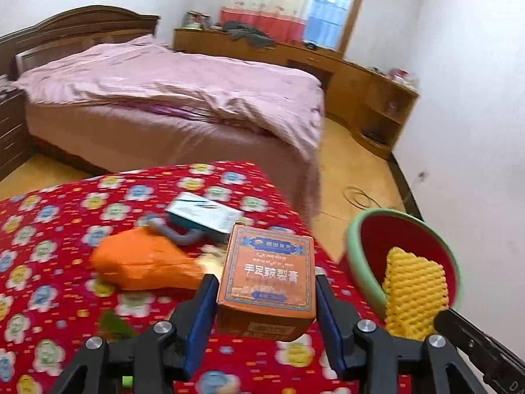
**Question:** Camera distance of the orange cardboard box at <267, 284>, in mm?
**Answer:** approximately 106 millimetres

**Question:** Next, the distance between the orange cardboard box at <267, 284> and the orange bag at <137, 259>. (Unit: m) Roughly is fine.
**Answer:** approximately 0.18 metres

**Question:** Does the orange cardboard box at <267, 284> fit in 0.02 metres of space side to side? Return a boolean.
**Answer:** false

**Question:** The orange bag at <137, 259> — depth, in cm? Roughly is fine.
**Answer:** approximately 22 centimetres

